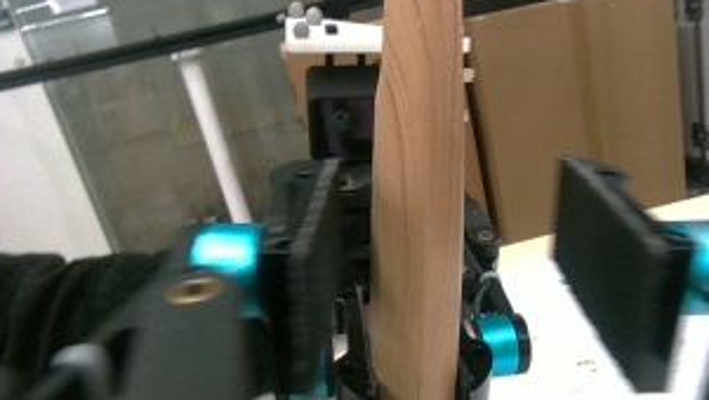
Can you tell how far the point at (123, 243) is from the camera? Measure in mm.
2599
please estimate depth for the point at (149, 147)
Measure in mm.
2468
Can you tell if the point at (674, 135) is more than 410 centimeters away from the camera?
no
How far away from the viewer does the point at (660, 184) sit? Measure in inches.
74.5
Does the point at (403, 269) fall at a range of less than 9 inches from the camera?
yes
